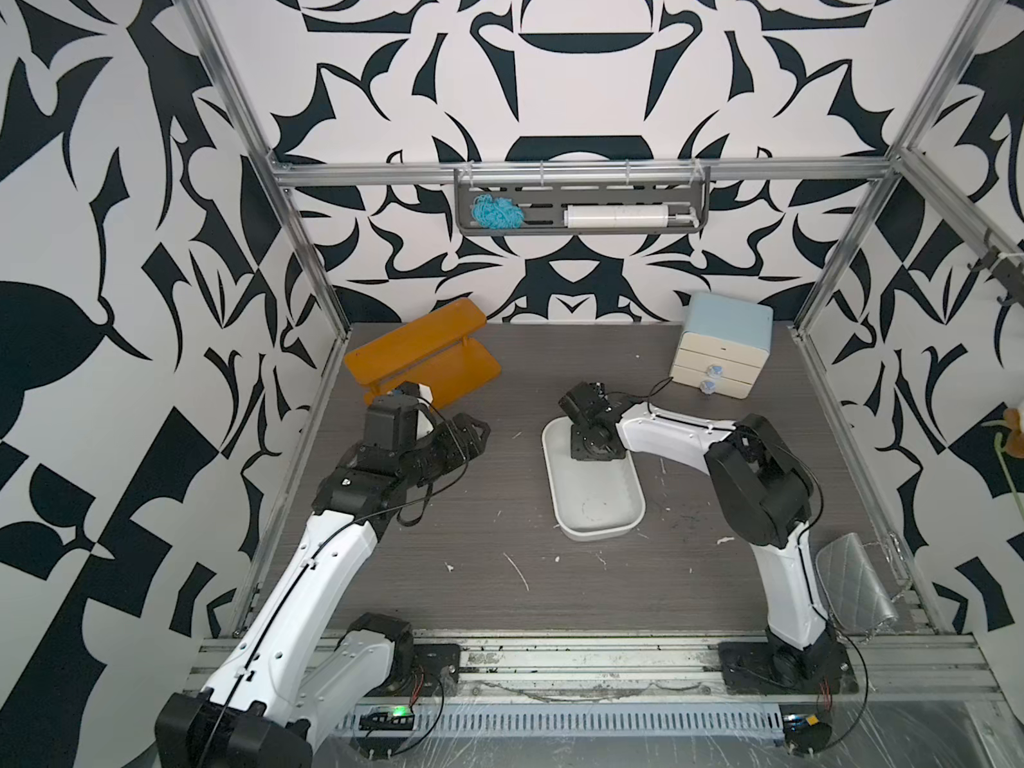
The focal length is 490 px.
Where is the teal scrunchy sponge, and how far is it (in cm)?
(491, 211), 92.3 cm
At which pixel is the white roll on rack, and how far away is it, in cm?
(575, 216), 91.3 cm
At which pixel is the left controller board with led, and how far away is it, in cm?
(390, 718), 73.2 cm
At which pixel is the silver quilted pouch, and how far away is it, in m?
(856, 599), 0.763 m
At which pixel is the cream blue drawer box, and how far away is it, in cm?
(725, 347), 98.7 cm
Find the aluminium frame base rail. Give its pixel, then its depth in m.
(933, 672), 0.764 m
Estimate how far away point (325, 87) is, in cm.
83.6
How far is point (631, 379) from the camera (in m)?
1.124
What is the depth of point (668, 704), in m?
0.725
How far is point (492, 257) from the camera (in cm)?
111.2
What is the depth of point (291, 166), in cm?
92.7
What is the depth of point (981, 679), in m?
0.746
